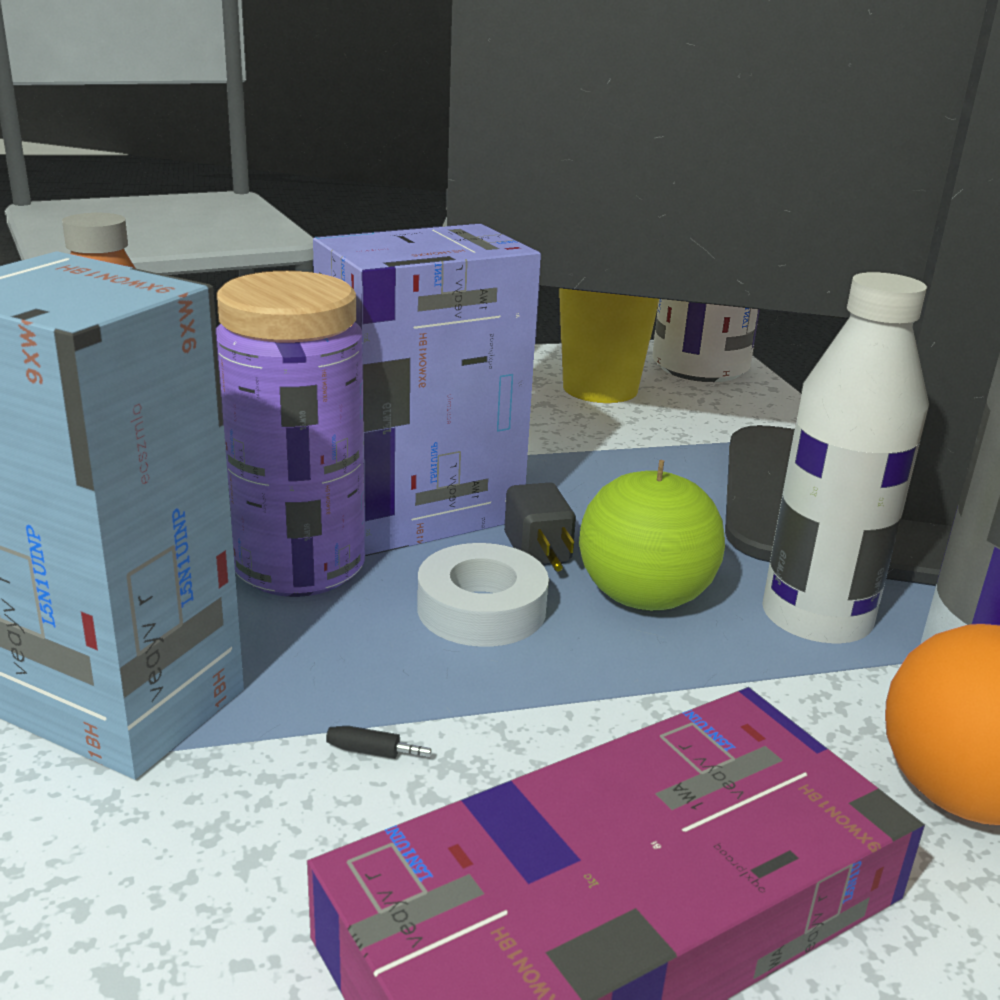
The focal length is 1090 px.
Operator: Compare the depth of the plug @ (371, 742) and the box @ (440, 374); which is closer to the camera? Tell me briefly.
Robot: The plug sits closer.
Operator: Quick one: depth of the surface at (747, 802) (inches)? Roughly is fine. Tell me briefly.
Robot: I'd estimate 14 inches.
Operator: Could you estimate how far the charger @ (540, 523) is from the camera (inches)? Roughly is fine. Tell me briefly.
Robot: About 22 inches.
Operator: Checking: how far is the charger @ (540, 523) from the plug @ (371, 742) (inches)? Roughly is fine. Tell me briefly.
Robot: They're about 6 inches apart.
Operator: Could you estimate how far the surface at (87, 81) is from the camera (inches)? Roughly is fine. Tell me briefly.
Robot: 72 inches.
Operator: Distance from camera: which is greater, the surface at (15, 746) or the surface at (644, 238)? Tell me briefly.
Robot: Probably the surface at (644, 238).
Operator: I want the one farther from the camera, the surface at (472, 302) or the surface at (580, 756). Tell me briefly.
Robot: The surface at (472, 302) is deeper.
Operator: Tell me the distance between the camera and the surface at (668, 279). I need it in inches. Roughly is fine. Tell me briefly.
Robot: Somewhere near 24 inches.
